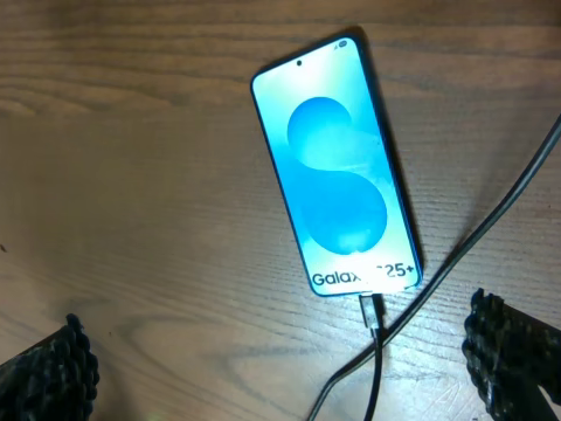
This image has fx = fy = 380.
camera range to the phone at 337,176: 23.7 centimetres.
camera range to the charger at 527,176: 20.0 centimetres.
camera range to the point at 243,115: 26.2 centimetres.
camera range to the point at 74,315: 39.9 centimetres.
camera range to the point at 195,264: 31.4 centimetres.
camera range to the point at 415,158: 22.6 centimetres.
